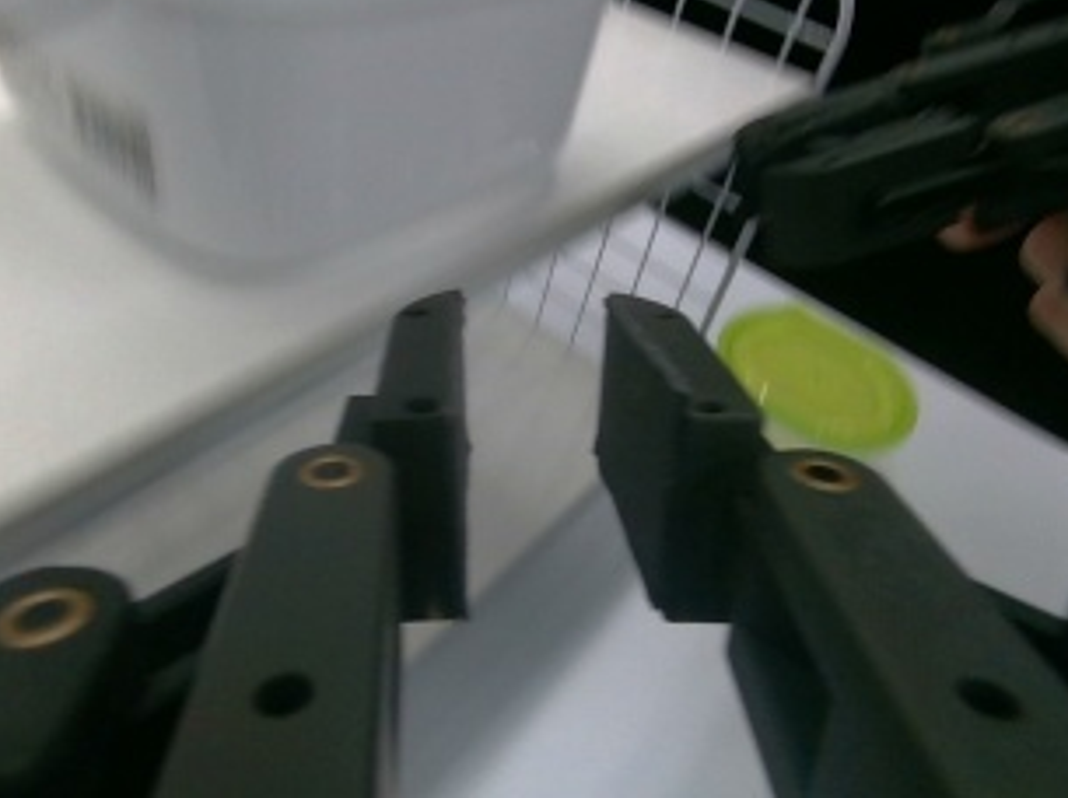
Operator: Not the length, the width: how wide is the green lid located at [831, 386]? Report lengths in inches. Return JSON.
Robot: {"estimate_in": 4.2}
Operator: Compute the depth of the container located at [278, 103] in camera coordinates. Report lengths in inches. Return JSON.
Robot: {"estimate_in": 5.3}
Operator: How far off is the green lid located at [831, 386] from whoever took this picture? Report lengths in inches. Return JSON.
Robot: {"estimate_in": 16.2}
